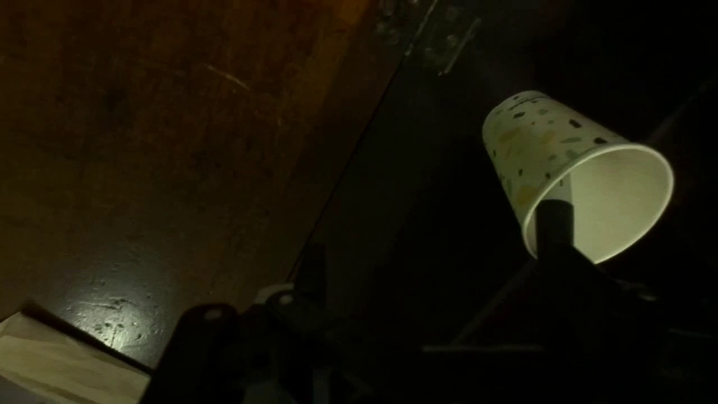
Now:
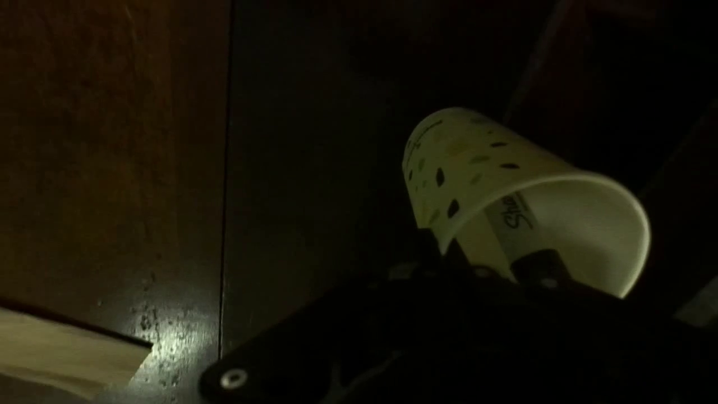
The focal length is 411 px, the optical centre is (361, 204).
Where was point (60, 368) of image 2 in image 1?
[74, 386]
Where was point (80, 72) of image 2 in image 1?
[219, 156]
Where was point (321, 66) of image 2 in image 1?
[415, 188]
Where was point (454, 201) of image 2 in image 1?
moved
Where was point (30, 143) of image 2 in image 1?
[148, 199]
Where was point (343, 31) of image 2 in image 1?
[442, 167]
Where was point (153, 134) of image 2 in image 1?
[256, 212]
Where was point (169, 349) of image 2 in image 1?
hidden
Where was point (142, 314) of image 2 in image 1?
hidden
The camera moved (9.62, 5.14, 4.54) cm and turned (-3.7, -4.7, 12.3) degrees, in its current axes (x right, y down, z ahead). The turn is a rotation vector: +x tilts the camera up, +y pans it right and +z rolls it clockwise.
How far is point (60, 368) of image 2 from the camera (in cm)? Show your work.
In image 1: (74, 386)
Lens distortion: small
With the camera's turn undone = (74, 386) rotated by (3.7, 4.7, -12.3) degrees = (167, 396)
Disparity in x = 167 - 60 = 107 px
Pixels from centre = 167 - 361 = -194 px
Depth = (focal length × move right - pixels from centre × move ahead) / disparity = (411 × 9.62 - (-194) × 4.54) / 107 = (3953.82 - (-880.76)) / 107 = 4834.58 / 107 = 45.2 cm
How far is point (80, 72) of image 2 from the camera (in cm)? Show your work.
In image 1: (219, 156)
Lens distortion: small
With the camera's turn undone = (219, 156) rotated by (3.7, 4.7, -12.3) degrees = (245, 158)
Disparity in x = 245 - 80 = 165 px
Pixels from centre = 245 - 361 = -116 px
Depth = (focal length × move right - pixels from centre × move ahead) / disparity = (411 × 9.62 - (-116) × 4.54) / 165 = (3953.82 - (-526.64)) / 165 = 4480.46 / 165 = 27.2 cm
